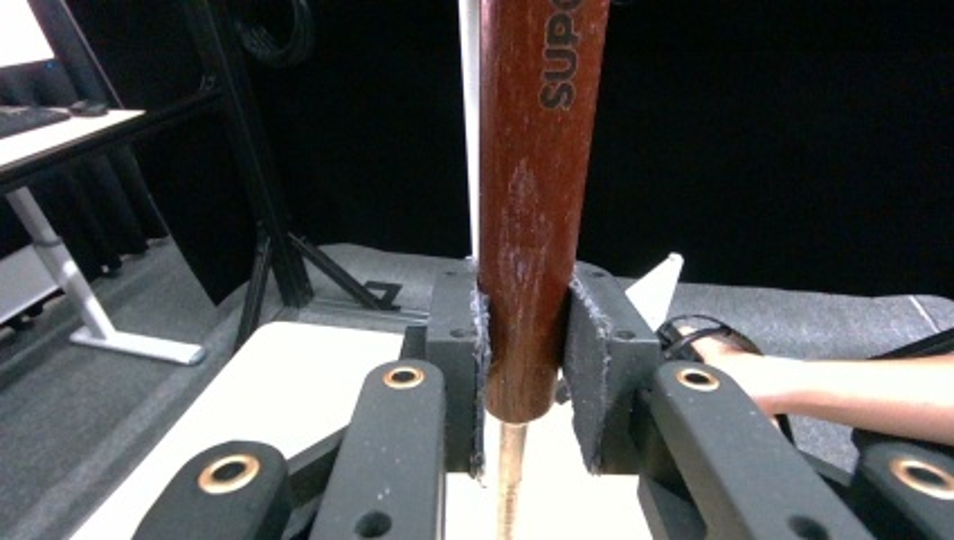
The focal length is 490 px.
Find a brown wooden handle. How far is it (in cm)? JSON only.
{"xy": [541, 34], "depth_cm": 7.1}
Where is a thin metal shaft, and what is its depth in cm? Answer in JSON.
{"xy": [511, 430], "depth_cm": 11.1}
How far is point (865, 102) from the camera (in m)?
1.070
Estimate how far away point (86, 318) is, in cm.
158.1
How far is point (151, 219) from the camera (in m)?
2.213
